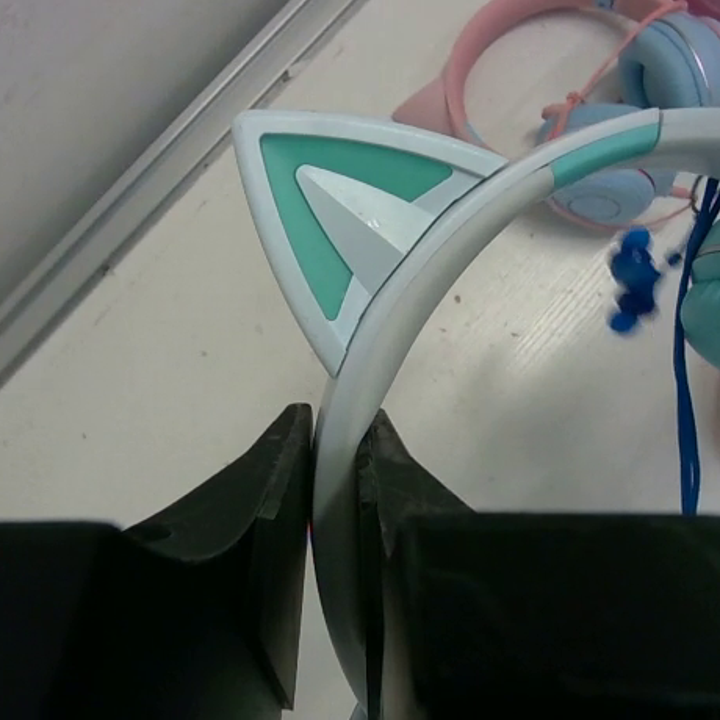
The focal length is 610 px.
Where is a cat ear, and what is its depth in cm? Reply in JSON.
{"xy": [345, 191], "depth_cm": 11.7}
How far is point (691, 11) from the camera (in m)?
0.427
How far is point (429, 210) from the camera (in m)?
0.118
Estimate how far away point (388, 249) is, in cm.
11.7
